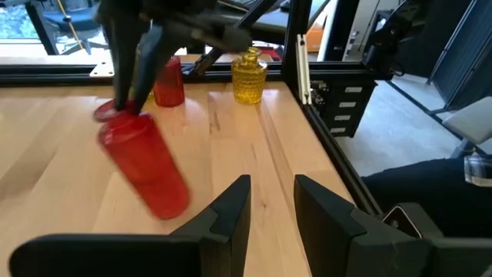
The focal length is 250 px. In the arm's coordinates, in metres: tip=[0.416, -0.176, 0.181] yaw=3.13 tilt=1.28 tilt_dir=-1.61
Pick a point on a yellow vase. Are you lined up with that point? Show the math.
Yellow vase: pixel (247, 76)
Where the gripper would land if lowered straight down: below the image
Gap right in the image ≈ -0.002 m
Gap up in the image ≈ 0.388 m
Image right, in the arm's axes = (cos(yaw), sin(yaw)) = (cos(3.13), sin(3.13)) = (-1.000, 0.012)
Image up, in the arm's axes = (-sin(yaw), cos(yaw)) = (-0.012, -1.000)
Move = gap right × image right + gap up × image up = -0.002 × (-1.000, 0.012) + 0.388 × (-0.012, -1.000) = (-0.003, -0.388) m
Target = tip + move = (0.416, -0.176) + (-0.003, -0.388) = (0.413, -0.564) m
Length of the move = √((-0.003)² + (-0.388)²) = 0.388 m
Lined up (within 0.02 m)? 0.388 ≥ 0.02, so no
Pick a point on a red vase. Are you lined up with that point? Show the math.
Red vase: pixel (167, 80)
Where the gripper would land if lowered straight down: below the image
Gap right in the image ≈ -0.151 m
Gap up in the image ≈ 0.361 m
Image right, in the arm's axes = (cos(yaw), sin(yaw)) = (cos(3.13), sin(3.13)) = (-1.000, 0.012)
Image up, in the arm's axes = (-sin(yaw), cos(yaw)) = (-0.012, -1.000)
Move = gap right × image right + gap up × image up = -0.151 × (-1.000, 0.012) + 0.361 × (-0.012, -1.000) = (0.147, -0.363) m
Target = tip + move = (0.416, -0.176) + (0.147, -0.363) = (0.563, -0.539) m
Length of the move = √(0.147² + (-0.363)²) = 0.392 m
Lined up (within 0.02 m)? 0.392 ≥ 0.02, so no
